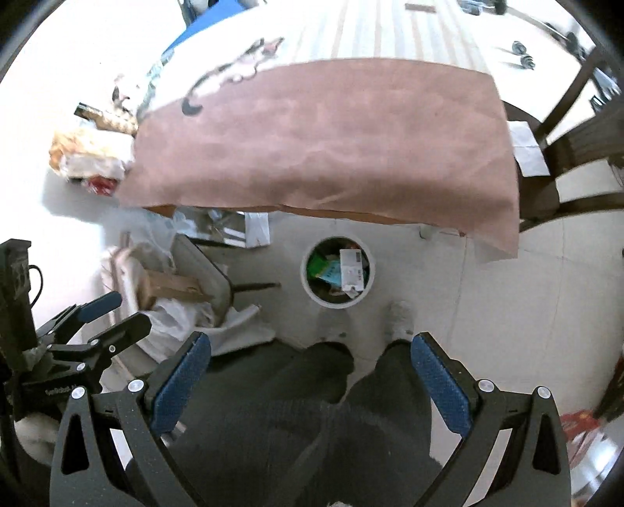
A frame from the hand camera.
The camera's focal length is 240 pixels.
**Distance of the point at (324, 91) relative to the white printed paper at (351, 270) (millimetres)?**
approx. 560 mm

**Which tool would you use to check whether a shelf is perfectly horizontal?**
A spirit level

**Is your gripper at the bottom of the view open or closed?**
Open

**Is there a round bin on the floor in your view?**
Yes, a round white bin with things inside is on the floor.

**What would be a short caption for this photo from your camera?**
Gripper view of a cloth-covered table and a bin

